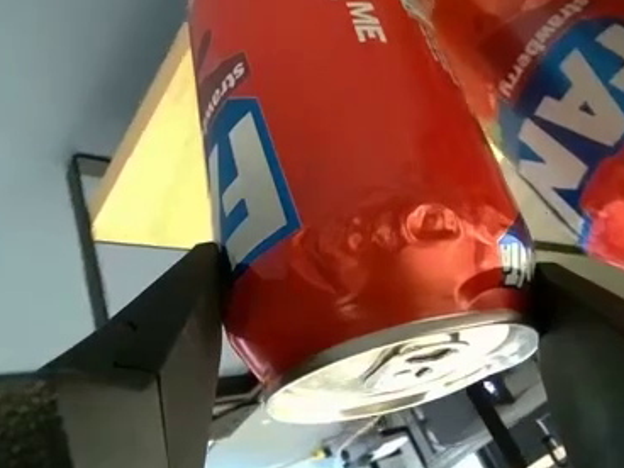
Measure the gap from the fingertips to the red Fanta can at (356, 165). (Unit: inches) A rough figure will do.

approx 1 in

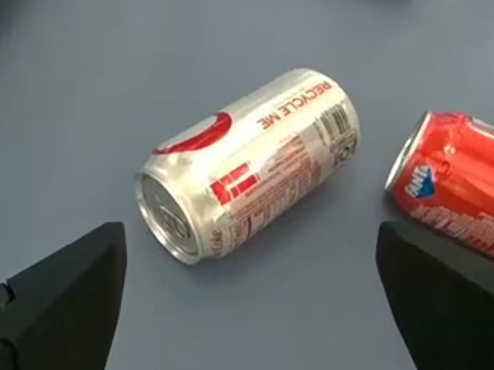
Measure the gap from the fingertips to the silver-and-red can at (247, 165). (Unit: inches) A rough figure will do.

approx 5 in

